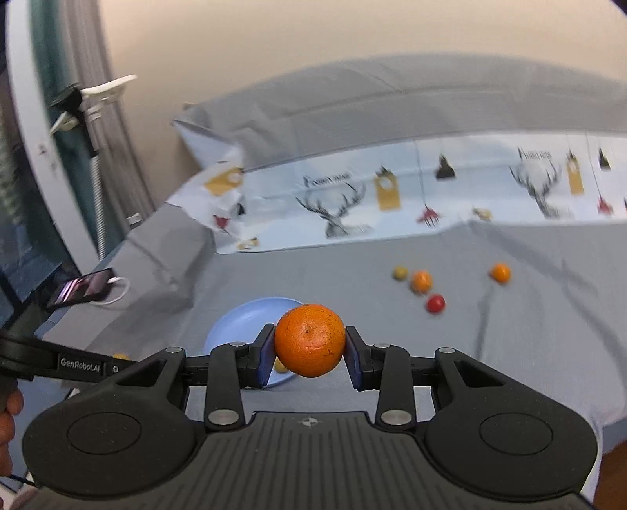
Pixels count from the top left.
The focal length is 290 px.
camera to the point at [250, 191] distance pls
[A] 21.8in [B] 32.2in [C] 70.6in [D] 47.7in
B
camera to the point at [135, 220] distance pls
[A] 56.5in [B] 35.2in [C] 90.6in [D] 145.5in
B
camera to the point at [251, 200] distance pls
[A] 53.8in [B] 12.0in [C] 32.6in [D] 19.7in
C
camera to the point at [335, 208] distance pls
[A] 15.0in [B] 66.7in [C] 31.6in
C
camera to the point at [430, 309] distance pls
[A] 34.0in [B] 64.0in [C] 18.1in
C
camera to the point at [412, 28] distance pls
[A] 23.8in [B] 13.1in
A
